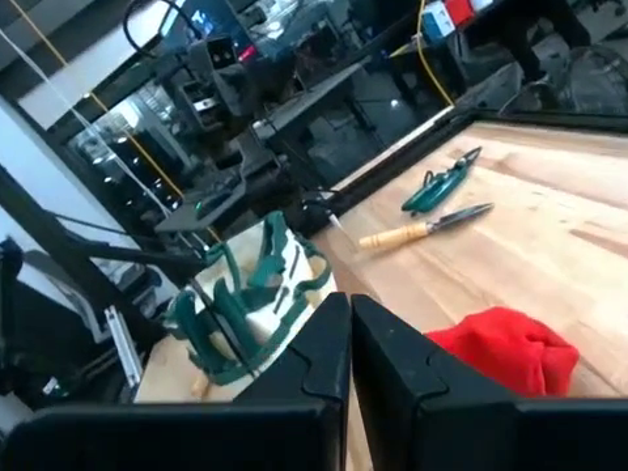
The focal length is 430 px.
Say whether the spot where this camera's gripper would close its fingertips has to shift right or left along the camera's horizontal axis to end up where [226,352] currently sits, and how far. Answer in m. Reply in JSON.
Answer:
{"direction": "left", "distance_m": 0.078}

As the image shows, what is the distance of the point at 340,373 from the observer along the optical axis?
0.065 metres

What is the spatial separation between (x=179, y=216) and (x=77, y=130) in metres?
2.654

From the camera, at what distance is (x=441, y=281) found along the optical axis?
0.444 m

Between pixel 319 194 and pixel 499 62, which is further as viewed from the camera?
pixel 499 62

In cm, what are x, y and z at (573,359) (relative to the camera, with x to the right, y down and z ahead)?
(15.5, 7.4, 24.9)

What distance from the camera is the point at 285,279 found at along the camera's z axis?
371 mm

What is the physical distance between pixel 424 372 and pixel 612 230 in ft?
1.249

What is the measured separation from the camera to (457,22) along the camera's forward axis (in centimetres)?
220.1

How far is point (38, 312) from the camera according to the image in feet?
9.668

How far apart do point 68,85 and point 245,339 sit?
3889 mm

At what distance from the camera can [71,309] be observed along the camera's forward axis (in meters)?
3.153

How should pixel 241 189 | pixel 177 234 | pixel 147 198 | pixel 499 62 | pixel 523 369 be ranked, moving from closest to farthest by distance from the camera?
pixel 523 369 < pixel 241 189 < pixel 177 234 < pixel 499 62 < pixel 147 198

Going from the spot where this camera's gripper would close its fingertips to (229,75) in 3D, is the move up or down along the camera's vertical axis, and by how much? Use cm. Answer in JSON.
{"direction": "up", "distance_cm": 20.8}

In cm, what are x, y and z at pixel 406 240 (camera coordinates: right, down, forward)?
(11.9, 0.6, 54.6)

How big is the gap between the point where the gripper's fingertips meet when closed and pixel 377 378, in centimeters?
3.3

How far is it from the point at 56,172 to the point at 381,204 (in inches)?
141.88

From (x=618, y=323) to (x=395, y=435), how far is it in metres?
0.296

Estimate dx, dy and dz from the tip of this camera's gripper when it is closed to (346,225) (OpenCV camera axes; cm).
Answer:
(4.4, -3.6, 61.7)

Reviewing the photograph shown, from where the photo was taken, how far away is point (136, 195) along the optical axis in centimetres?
371.4

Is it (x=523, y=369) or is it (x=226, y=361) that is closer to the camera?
(x=523, y=369)

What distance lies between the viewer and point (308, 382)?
62 mm

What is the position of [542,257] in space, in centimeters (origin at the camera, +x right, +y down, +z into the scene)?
(20.9, 2.0, 38.5)

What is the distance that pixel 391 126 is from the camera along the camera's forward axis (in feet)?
12.397

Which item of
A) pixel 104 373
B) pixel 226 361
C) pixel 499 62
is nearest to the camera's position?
pixel 226 361

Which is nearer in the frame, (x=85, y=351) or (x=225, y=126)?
(x=225, y=126)

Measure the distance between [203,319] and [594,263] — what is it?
1.037 ft
